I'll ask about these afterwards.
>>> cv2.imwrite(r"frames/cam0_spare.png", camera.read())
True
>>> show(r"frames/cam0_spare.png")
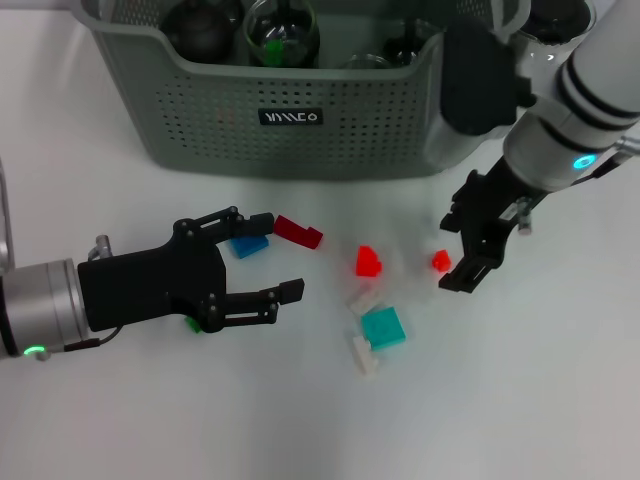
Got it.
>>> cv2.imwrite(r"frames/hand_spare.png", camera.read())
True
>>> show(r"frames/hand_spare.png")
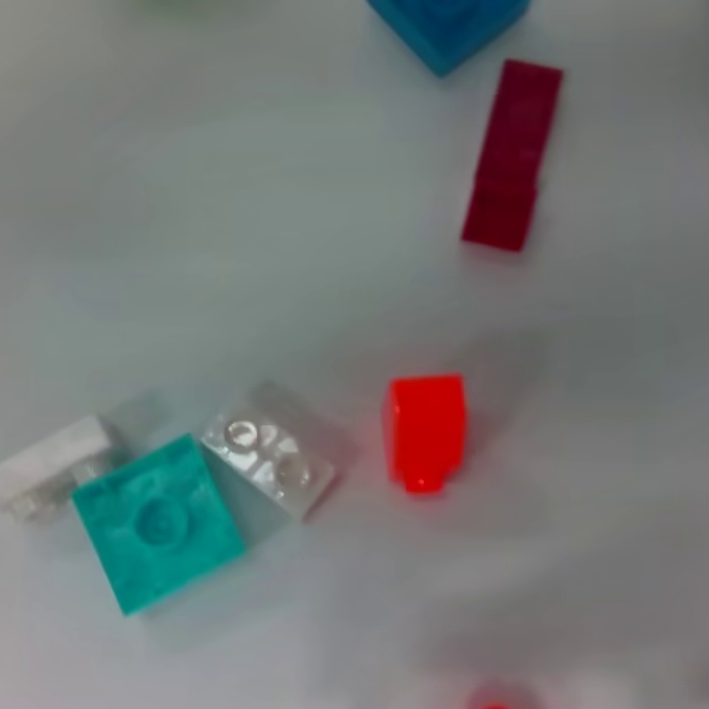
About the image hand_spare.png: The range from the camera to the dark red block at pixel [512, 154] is 0.232 metres.
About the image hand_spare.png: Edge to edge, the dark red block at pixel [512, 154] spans 0.016 metres.
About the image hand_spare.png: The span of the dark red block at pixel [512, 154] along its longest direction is 0.051 metres.
